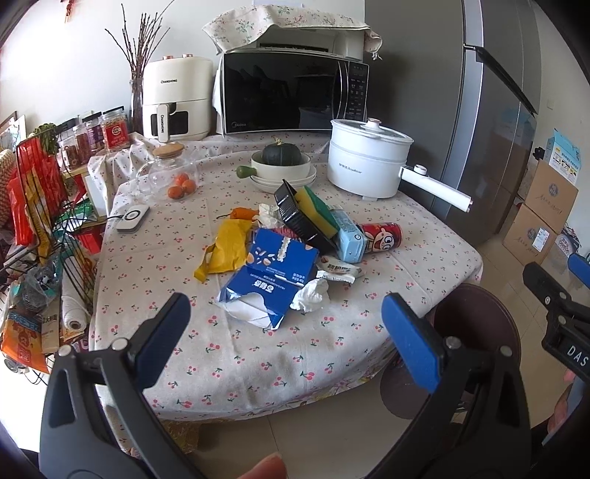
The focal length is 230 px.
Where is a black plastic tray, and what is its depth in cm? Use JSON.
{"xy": [298, 217], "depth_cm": 32.7}
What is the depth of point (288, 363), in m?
0.236
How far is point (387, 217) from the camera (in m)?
0.497
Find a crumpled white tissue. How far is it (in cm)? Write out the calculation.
Location: (310, 295)
Edge pixels: (303, 286), (320, 308)
Size in the image = sqrt((320 - 303)^2 + (308 - 286)^2) = 28 px
True size ≈ 3.6 cm
Depth = focal length * true size / size in the image = 230 * 3.6 / 28 = 29.6 cm
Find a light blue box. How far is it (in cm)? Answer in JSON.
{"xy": [346, 238], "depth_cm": 34.6}
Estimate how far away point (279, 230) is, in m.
0.385
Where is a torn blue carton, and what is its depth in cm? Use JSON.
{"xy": [271, 275], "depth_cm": 31.2}
